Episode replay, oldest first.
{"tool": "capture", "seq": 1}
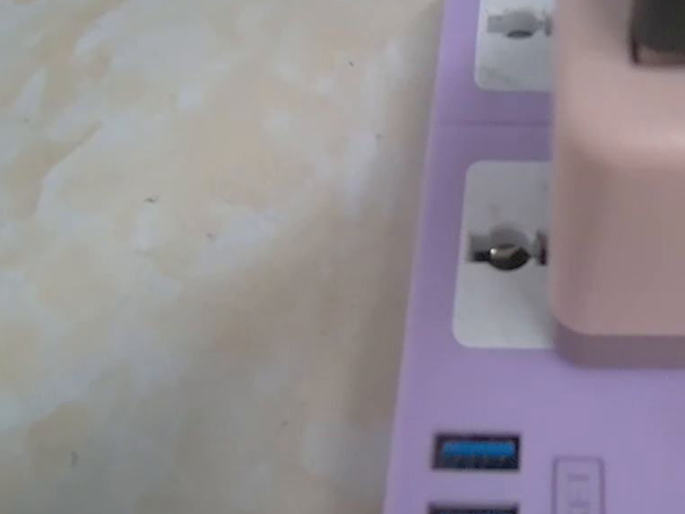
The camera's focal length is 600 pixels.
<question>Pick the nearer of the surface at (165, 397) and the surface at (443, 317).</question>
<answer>The surface at (443, 317).</answer>
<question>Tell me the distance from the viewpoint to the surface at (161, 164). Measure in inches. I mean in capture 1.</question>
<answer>6.0 inches.</answer>
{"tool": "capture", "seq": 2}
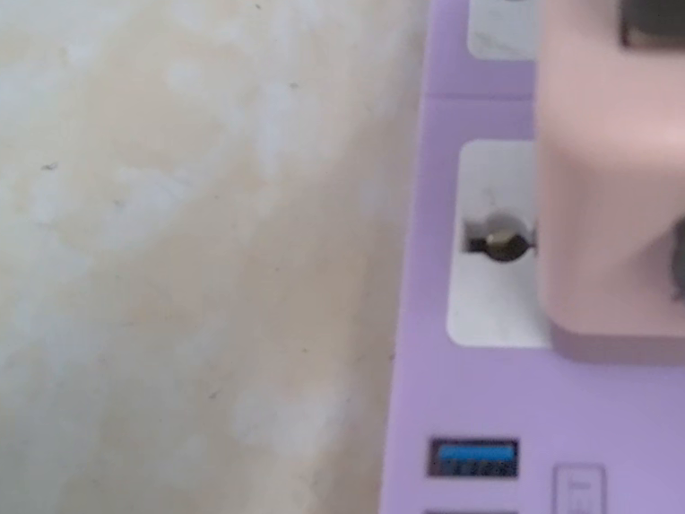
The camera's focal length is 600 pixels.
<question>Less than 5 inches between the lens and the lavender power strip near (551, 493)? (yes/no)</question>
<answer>Yes.</answer>
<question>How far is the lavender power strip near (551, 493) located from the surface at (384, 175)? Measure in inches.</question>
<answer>2.9 inches.</answer>
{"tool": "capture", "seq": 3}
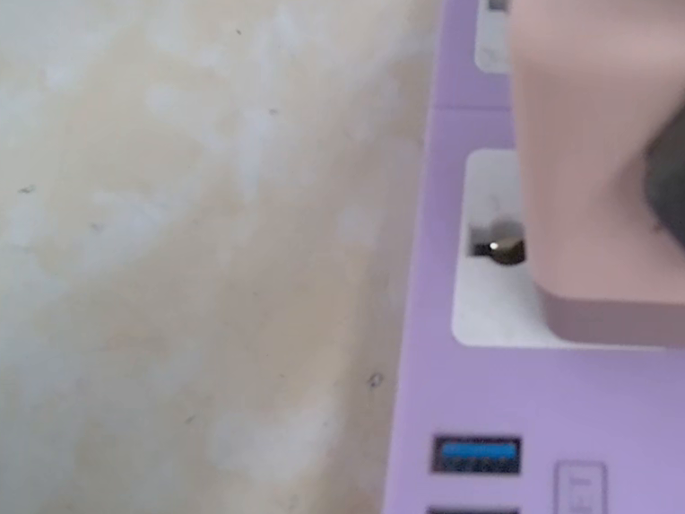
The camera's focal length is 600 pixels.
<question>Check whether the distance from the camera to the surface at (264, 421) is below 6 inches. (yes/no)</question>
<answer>Yes.</answer>
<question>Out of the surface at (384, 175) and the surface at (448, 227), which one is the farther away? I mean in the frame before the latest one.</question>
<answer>The surface at (384, 175).</answer>
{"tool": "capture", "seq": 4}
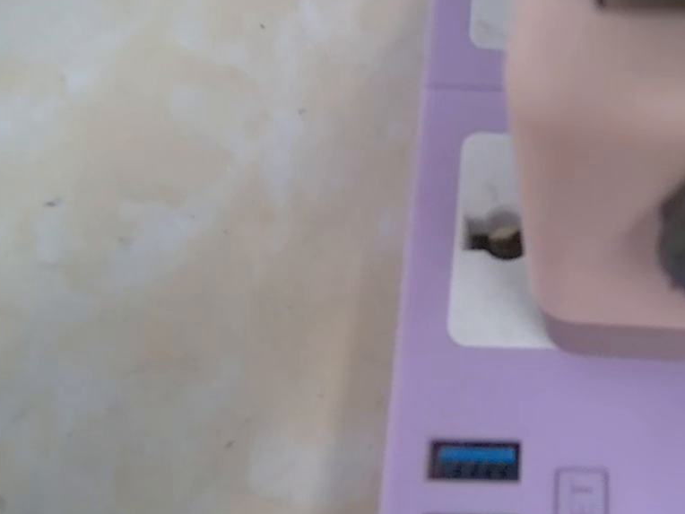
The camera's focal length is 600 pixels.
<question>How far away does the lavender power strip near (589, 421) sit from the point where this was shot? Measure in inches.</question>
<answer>2.8 inches.</answer>
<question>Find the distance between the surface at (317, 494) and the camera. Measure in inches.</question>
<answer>4.2 inches.</answer>
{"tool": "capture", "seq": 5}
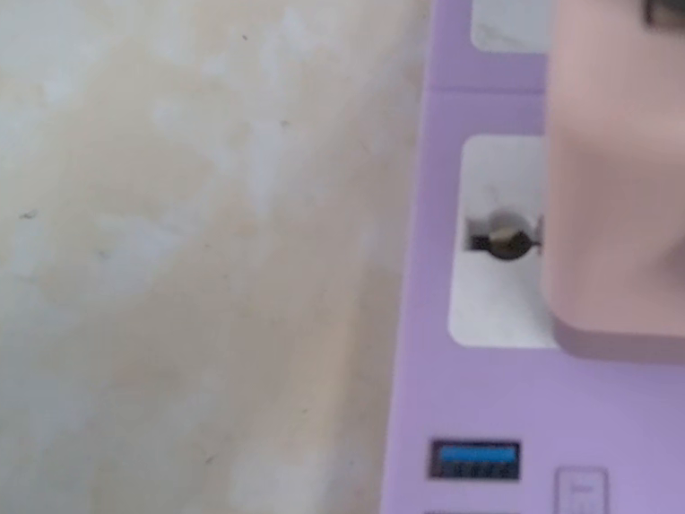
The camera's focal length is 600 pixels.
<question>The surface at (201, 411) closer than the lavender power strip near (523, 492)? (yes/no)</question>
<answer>No.</answer>
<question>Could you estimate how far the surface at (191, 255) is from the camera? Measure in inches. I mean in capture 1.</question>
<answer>5.4 inches.</answer>
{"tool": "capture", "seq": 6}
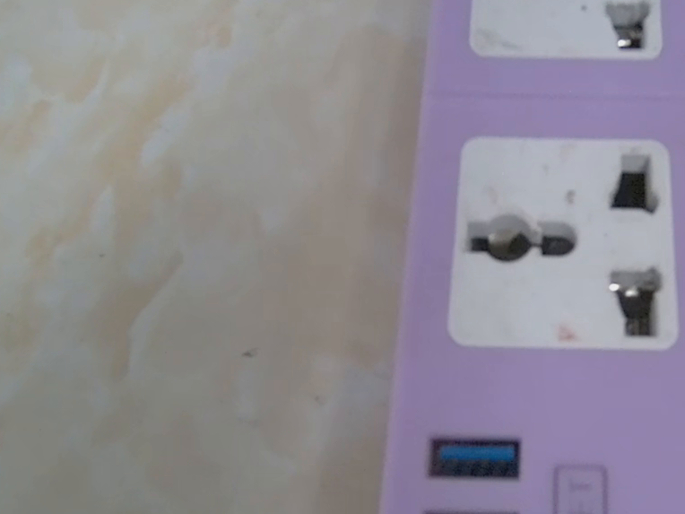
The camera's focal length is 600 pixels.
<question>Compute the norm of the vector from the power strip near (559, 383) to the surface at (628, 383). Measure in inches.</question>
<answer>0.4 inches.</answer>
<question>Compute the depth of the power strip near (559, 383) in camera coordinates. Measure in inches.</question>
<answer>2.9 inches.</answer>
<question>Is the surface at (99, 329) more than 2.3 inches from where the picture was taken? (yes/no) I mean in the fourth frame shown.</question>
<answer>Yes.</answer>
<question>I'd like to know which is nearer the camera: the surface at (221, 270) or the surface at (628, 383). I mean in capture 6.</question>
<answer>The surface at (628, 383).</answer>
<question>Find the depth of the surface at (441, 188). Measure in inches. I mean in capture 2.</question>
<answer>3.7 inches.</answer>
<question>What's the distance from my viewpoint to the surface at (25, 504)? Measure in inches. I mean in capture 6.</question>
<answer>5.1 inches.</answer>
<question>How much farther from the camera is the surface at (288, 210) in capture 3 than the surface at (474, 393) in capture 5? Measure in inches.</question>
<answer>2.3 inches.</answer>
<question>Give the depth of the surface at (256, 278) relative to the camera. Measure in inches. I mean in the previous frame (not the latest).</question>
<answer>4.9 inches.</answer>
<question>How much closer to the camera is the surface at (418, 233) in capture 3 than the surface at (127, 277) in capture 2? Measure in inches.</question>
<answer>1.6 inches.</answer>
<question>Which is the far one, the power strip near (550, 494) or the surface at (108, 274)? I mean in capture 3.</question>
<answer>The surface at (108, 274).</answer>
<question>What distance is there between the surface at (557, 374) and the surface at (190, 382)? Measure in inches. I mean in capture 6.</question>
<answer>3.0 inches.</answer>
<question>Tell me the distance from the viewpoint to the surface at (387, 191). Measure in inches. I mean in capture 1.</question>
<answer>5.3 inches.</answer>
